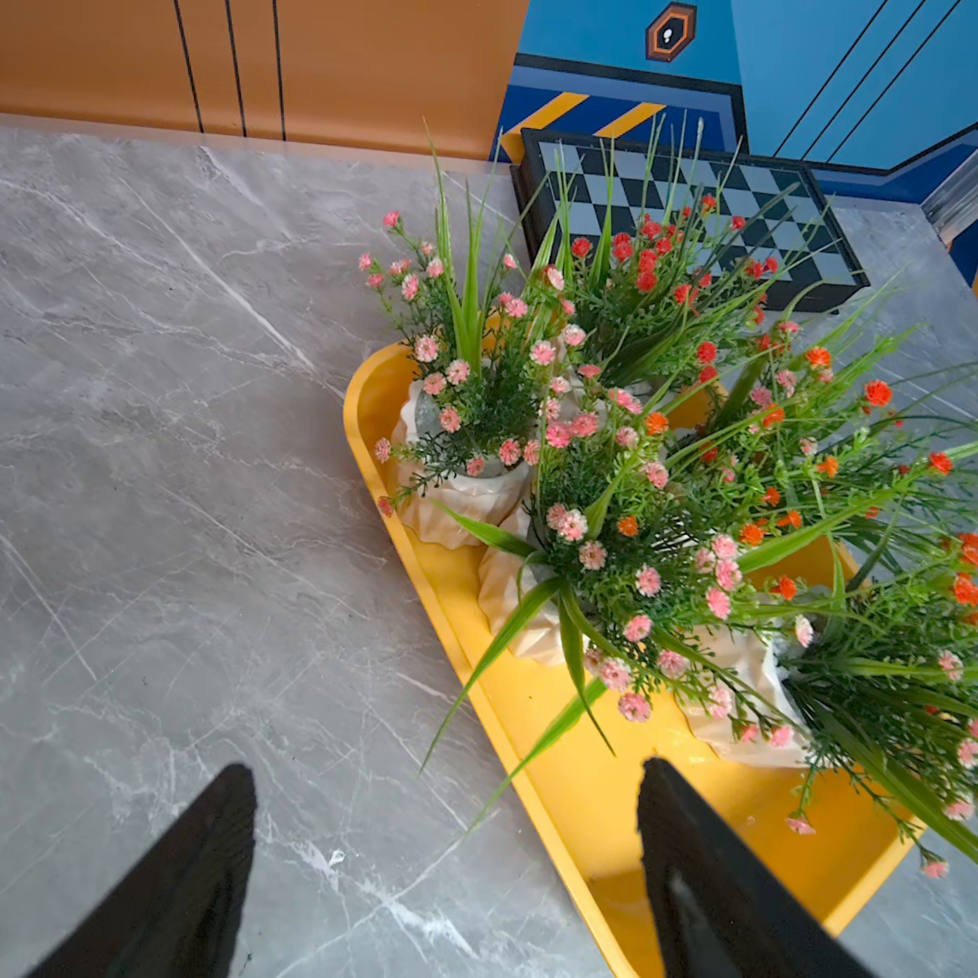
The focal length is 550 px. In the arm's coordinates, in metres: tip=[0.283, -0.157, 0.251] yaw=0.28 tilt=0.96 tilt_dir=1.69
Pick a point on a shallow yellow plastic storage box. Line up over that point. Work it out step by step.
Shallow yellow plastic storage box: at (579, 786)
Spot straight below the gripper: (356, 785)
Gap right in the image ≈ 0.129 m
Gap up in the image ≈ -0.002 m
Image right, in the arm's axes = (cos(yaw), sin(yaw)) = (cos(0.28), sin(0.28)) = (0.961, 0.276)
Image up, in the arm's axes = (-sin(yaw), cos(yaw)) = (-0.276, 0.961)
Move = gap right · image right + gap up · image up = 0.129 · (0.961, 0.276) + (-0.002) · (-0.276, 0.961) = (0.125, 0.034) m
Target = tip + move = (0.283, -0.157) + (0.125, 0.034) = (0.408, -0.123) m
Distance to move = √(0.125² + 0.034²) = 0.130 m
Lined up to begin with (within 0.02 m)? 0.130 ≥ 0.02, so no
